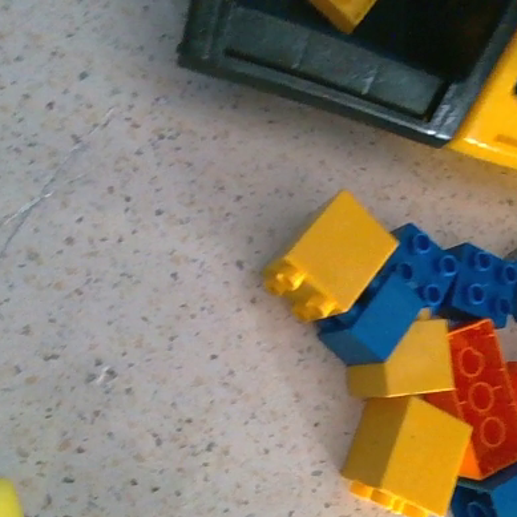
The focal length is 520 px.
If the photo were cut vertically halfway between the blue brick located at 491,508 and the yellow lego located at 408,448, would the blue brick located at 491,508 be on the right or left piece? right
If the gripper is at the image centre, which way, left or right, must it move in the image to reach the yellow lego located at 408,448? right
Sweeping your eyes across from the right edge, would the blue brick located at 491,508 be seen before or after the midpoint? before
